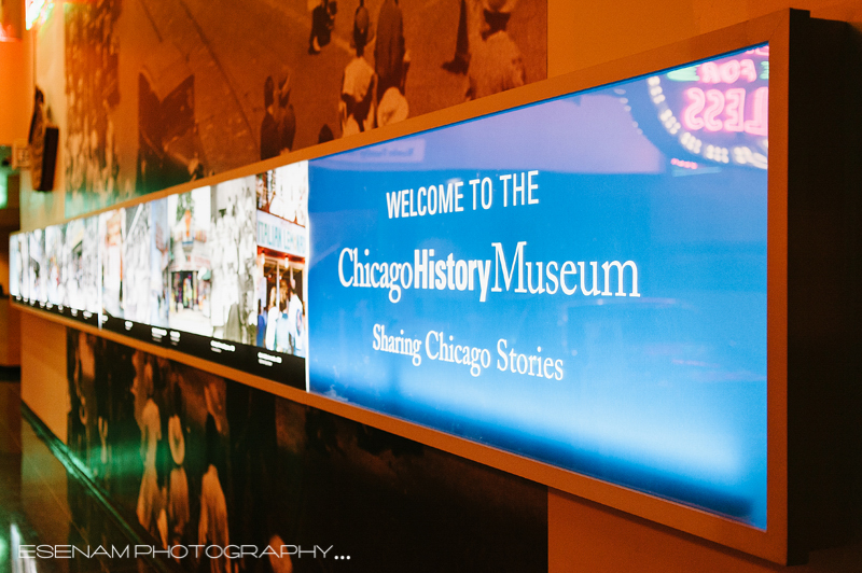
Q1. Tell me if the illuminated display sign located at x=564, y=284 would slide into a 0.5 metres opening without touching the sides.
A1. No

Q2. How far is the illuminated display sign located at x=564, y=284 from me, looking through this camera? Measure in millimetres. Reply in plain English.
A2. From where the picture was taken, the illuminated display sign located at x=564, y=284 is about 2262 millimetres away.

